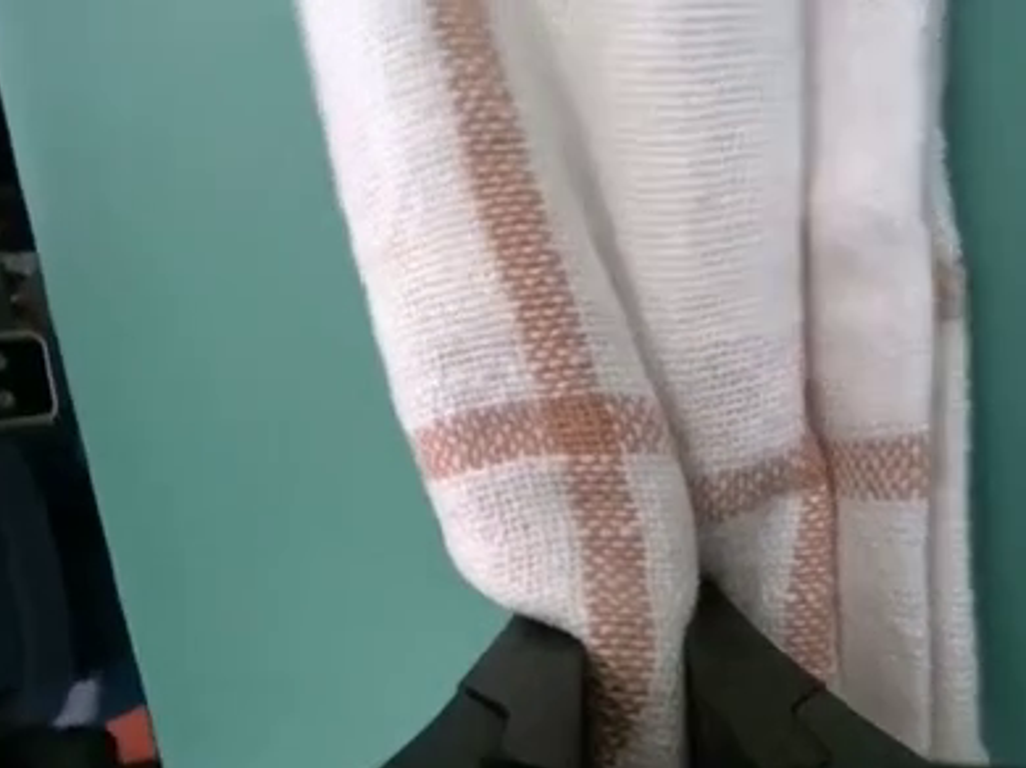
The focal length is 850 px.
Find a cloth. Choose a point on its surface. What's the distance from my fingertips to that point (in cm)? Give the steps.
Where the fingertips would meet: pixel (594, 622), depth ≈ 10.9 cm
Cloth: pixel (643, 185), depth ≈ 9.8 cm
Forward = object depth - fingertip depth = 9.8 - 10.9 = -1.1 cm
Right of the fingertips ≈ 0.5 cm
Down from the fingertips ≈ -5.2 cm
Straight-line distance = sqrt(forward^2 + right^2 + down^2) = sqrt((-1.1)^2 + 0.5^2 + (-5.2)^2) = 5.3 cm
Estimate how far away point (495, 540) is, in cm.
9.5
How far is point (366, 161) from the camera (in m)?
0.099
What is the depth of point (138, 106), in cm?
26.4
